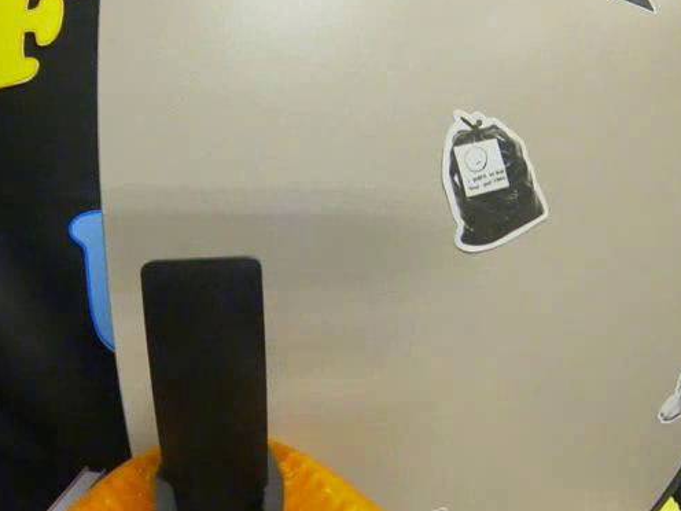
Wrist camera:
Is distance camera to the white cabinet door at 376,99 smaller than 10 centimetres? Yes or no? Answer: No.
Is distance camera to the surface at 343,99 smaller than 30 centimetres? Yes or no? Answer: Yes.
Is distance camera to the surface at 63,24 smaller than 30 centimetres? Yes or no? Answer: No.
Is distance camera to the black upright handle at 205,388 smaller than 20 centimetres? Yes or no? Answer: Yes.
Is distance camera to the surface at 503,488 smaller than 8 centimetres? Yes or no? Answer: No.
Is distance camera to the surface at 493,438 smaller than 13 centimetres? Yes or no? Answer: No.
